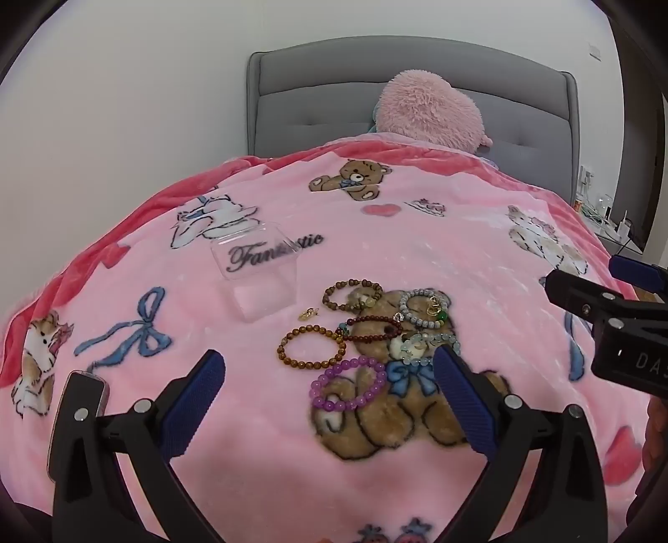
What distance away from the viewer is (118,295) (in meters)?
0.325

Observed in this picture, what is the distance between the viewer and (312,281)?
35.5 centimetres

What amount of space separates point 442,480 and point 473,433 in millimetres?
138

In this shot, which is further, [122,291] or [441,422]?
[122,291]

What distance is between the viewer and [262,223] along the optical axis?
0.476m

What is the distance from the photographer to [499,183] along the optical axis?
0.603 m

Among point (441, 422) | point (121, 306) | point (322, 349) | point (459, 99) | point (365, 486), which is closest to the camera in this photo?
point (365, 486)

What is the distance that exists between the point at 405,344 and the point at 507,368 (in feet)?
0.391

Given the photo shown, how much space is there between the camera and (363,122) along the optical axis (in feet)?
2.889

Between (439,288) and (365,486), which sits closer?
(365,486)

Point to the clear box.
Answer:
(261, 274)

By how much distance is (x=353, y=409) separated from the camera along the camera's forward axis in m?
0.205

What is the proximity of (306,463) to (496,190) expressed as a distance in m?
0.749

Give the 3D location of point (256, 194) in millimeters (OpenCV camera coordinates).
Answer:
(-182, -212, 591)

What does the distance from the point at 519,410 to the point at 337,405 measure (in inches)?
6.86

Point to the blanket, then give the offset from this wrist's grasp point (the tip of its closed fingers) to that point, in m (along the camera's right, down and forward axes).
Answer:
[267,460], offset (-0.051, 0.111, 0.037)

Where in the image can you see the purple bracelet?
[349,384]

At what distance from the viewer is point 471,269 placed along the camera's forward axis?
35.2cm

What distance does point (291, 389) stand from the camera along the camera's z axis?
0.226 metres

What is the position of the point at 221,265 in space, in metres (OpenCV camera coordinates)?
(-0.172, -0.025, 0.381)
